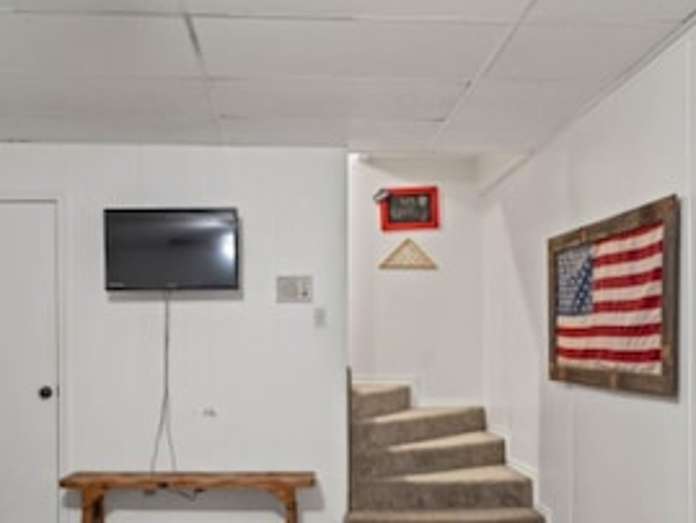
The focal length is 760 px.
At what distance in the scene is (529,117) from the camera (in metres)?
4.19

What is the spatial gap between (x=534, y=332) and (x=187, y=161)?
7.79ft

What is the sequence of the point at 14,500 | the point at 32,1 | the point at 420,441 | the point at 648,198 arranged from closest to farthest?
the point at 32,1 → the point at 648,198 → the point at 14,500 → the point at 420,441

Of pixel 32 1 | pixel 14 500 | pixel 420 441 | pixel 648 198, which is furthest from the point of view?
pixel 420 441

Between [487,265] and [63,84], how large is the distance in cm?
342

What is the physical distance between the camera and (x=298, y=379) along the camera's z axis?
4552 millimetres

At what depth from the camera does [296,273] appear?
15.2 ft

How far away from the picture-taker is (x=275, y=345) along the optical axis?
15.0 feet

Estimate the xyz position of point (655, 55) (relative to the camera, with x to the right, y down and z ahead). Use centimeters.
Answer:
(125, -82, 327)

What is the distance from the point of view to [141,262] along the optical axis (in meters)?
4.46

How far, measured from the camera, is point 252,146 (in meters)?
4.66

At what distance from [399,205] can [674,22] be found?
10.4 feet

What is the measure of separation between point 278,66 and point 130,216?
5.21ft

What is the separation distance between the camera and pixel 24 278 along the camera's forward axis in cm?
451

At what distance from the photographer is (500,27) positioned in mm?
2997

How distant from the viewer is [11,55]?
324 cm

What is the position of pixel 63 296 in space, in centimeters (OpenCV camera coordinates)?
(-170, 22, 450)

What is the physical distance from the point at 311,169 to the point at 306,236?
1.33 ft

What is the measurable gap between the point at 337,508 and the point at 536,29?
2860 millimetres

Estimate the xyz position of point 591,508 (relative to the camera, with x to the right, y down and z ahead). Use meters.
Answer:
(1.22, 1.25, 3.72)

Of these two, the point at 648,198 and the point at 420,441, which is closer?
the point at 648,198

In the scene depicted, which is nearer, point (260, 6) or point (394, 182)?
point (260, 6)

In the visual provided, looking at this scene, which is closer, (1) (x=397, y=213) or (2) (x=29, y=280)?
(2) (x=29, y=280)
